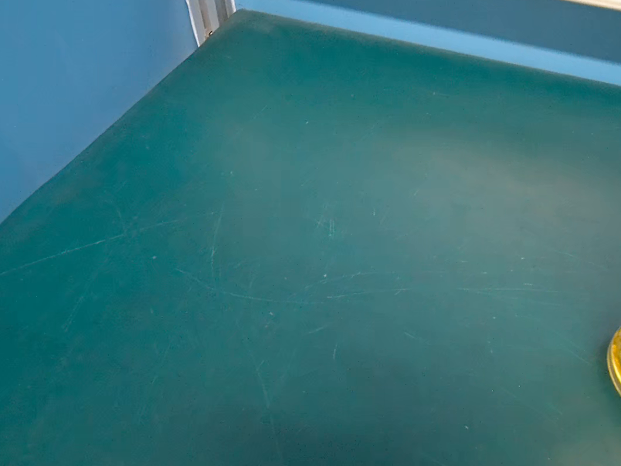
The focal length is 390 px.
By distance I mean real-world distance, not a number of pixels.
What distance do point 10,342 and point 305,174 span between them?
16.8cm

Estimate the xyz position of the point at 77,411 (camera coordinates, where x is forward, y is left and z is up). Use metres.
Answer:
(0.170, 0.094, -0.069)

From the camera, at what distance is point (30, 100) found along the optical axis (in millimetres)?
302

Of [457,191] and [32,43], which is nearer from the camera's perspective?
[457,191]

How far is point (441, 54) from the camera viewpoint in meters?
0.360

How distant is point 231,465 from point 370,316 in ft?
0.282

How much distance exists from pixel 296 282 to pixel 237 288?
3.0cm

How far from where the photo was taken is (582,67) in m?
0.333

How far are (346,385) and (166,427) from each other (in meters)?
0.075

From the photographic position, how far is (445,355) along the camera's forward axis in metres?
0.174

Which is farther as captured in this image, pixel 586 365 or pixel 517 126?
pixel 517 126

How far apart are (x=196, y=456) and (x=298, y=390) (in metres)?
0.045

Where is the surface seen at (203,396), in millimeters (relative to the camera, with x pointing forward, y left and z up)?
(170, 44, -66)

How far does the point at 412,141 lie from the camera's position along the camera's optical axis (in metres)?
0.281

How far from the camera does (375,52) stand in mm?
362

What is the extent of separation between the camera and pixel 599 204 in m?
0.235

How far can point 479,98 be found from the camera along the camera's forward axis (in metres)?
0.315

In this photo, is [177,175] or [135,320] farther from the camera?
[177,175]

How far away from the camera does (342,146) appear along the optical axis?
0.279 m

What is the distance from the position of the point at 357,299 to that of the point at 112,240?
0.135 metres

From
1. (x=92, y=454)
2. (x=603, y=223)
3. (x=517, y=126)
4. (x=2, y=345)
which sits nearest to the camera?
(x=92, y=454)

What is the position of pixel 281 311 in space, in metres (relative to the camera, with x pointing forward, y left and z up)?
(0.195, 0.013, -0.037)

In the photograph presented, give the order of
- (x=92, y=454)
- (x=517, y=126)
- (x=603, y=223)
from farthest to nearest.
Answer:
(x=517, y=126)
(x=603, y=223)
(x=92, y=454)
